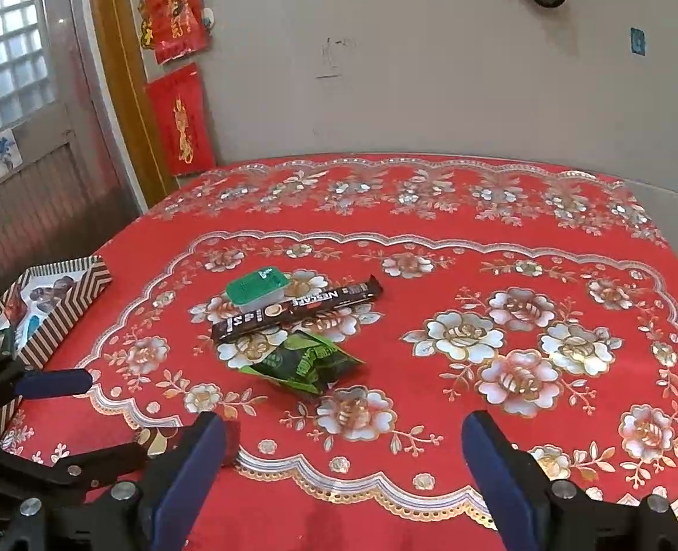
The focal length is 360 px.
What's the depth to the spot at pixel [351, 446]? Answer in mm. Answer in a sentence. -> From the lens, the spot at pixel [351, 446] is about 196mm away.
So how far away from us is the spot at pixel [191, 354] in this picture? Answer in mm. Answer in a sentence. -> The spot at pixel [191, 354] has a depth from the camera of 279mm.
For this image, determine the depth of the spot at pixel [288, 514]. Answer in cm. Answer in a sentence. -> Along the camera's viewing axis, the spot at pixel [288, 514] is 16.4cm out.
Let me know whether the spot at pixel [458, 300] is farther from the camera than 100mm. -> yes
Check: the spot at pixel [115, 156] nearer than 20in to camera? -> no
